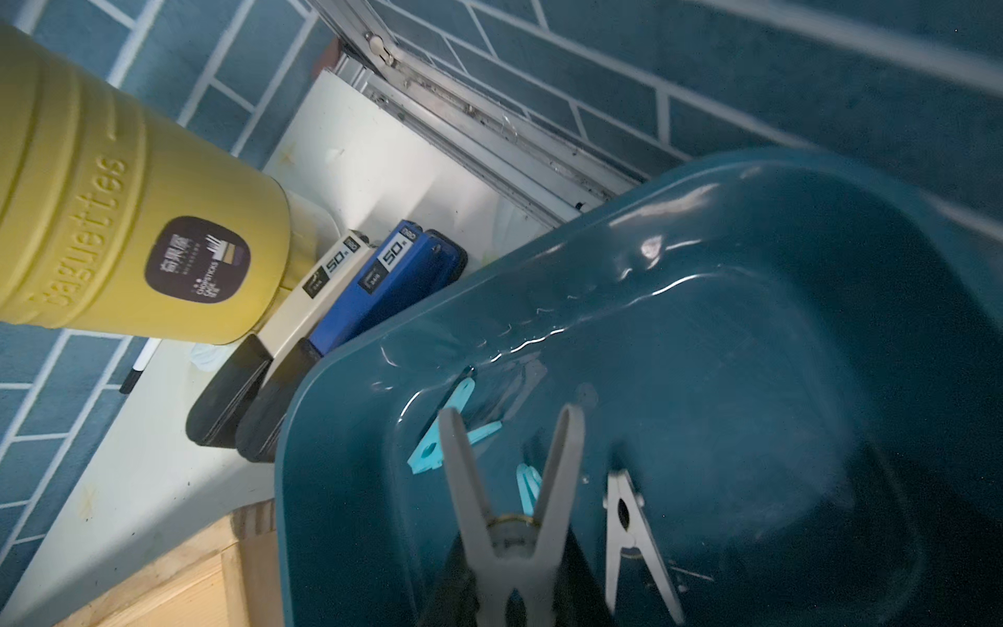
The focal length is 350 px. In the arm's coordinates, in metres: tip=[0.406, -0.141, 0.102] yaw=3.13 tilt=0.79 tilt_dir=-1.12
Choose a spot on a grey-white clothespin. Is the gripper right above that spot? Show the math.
Grey-white clothespin: pixel (510, 521)
Spot straight below the gripper: (508, 525)
Error right in the image ≈ 0.004 m
Error up in the image ≈ 0.004 m
Image right, in the arm's axes = (cos(yaw), sin(yaw)) = (cos(3.13), sin(3.13)) = (-1.000, 0.012)
Image up, in the arm's axes = (-sin(yaw), cos(yaw)) = (-0.012, -1.000)
Move = error right × image right + error up × image up = 0.004 × (-1.000, 0.012) + 0.004 × (-0.012, -1.000) = (-0.004, -0.004) m
New position = tip + move = (0.406, -0.141) + (-0.004, -0.004) = (0.402, -0.145) m
Distance to move = √((-0.004)² + (-0.004)²) = 0.006 m
Lined up (within 0.02 m)? 0.006 < 0.02, so yes
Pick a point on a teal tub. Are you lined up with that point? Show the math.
Teal tub: pixel (706, 260)
Spot straight below the gripper: (508, 525)
Error right in the image ≈ 0.062 m
Error up in the image ≈ 0.090 m
Image right, in the arm's axes = (cos(yaw), sin(yaw)) = (cos(3.13), sin(3.13)) = (-1.000, 0.012)
Image up, in the arm's axes = (-sin(yaw), cos(yaw)) = (-0.012, -1.000)
Move = error right × image right + error up × image up = 0.062 × (-1.000, 0.012) + 0.090 × (-0.012, -1.000) = (-0.063, -0.089) m
New position = tip + move = (0.406, -0.141) + (-0.063, -0.089) = (0.343, -0.230) m
Distance to move = √((-0.063)² + (-0.089)²) = 0.109 m
Lined up (within 0.02 m)? 0.109 ≥ 0.02, so no
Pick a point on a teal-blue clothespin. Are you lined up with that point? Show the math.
Teal-blue clothespin: pixel (428, 456)
Spot straight below the gripper: (508, 525)
Error right in the image ≈ -0.082 m
Error up in the image ≈ 0.005 m
Image right, in the arm's axes = (cos(yaw), sin(yaw)) = (cos(3.13), sin(3.13)) = (-1.000, 0.012)
Image up, in the arm's axes = (-sin(yaw), cos(yaw)) = (-0.012, -1.000)
Move = error right × image right + error up × image up = -0.082 × (-1.000, 0.012) + 0.005 × (-0.012, -1.000) = (0.082, -0.006) m
New position = tip + move = (0.406, -0.141) + (0.082, -0.006) = (0.488, -0.147) m
Distance to move = √(0.082² + (-0.006)²) = 0.082 m
Lined up (within 0.02 m)? 0.082 ≥ 0.02, so no
